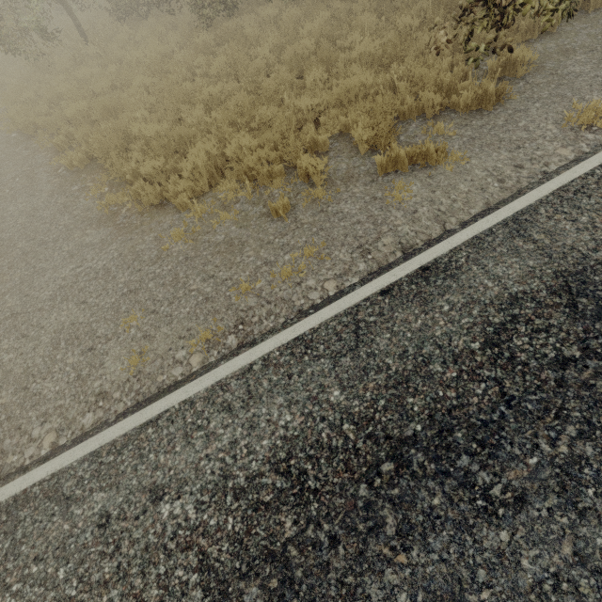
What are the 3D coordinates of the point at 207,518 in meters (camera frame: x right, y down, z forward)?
(-0.84, 1.95, 2.70)

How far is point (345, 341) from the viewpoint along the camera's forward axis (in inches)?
132

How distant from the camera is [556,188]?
12.7 feet

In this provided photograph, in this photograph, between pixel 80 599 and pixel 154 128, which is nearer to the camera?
pixel 80 599

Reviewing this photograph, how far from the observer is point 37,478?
3.31 metres

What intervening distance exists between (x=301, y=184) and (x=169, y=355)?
3.51 metres

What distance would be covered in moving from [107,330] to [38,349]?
1156mm

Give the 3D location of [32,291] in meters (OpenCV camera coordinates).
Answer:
(-4.80, -0.18, 5.38)

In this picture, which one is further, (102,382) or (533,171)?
(533,171)

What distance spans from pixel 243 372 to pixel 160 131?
6.48 m

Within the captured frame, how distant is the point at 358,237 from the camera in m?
4.37

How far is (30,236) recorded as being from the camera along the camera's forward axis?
6.64 m

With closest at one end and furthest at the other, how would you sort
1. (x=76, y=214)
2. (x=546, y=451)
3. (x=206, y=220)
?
1. (x=546, y=451)
2. (x=206, y=220)
3. (x=76, y=214)

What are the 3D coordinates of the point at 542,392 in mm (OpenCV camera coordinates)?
(2123, 807, 2648)

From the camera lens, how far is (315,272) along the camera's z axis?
165 inches

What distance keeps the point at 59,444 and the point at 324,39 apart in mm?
10314

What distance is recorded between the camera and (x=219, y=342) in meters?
3.90

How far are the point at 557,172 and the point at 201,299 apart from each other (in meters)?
5.23

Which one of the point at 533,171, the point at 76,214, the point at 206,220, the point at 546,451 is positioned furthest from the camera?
the point at 76,214

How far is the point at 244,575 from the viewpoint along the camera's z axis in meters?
2.42

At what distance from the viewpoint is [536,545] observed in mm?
2145

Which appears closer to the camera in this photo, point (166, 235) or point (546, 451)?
point (546, 451)

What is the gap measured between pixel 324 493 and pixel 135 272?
436 cm
